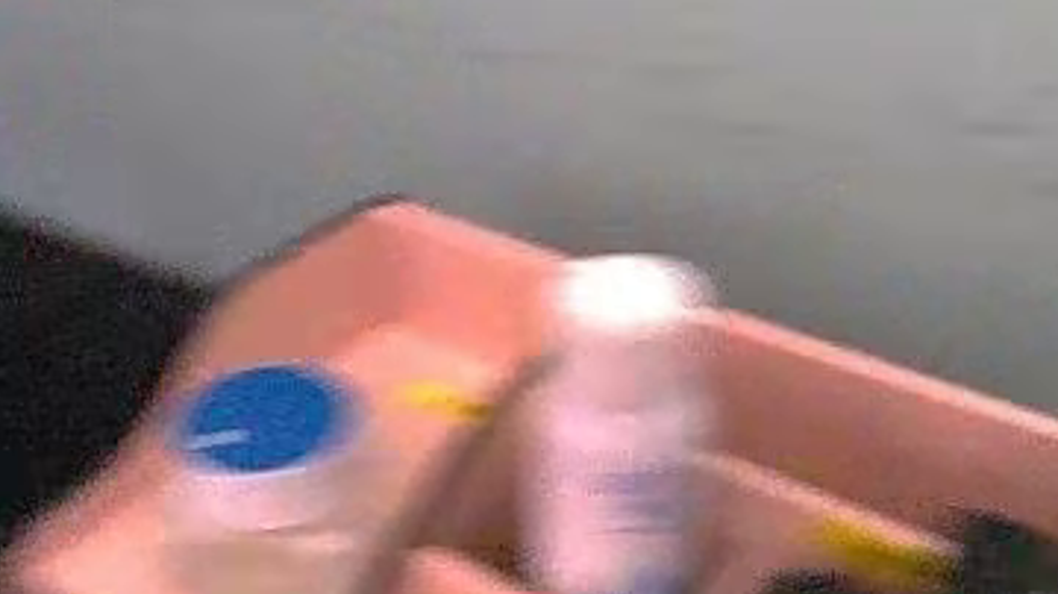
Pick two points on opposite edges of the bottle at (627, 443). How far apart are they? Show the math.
True size ≈ 4.4 cm
Opposite edges: (532, 432), (701, 452)
Apparent size = sqrt((701 - 532)^2 + (452 - 432)^2) = 170 px
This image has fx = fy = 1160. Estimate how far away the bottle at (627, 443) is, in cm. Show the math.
Distance = focal length * true size / apparent size = 1160 * 4.4 / 170 = 30.0 cm
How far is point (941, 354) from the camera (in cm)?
42.8
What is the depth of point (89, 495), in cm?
37.2
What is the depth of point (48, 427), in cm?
56.1
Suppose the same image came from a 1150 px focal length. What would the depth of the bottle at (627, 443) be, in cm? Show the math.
Distance = focal length * true size / apparent size = 1150 * 4.4 / 170 = 29.8 cm
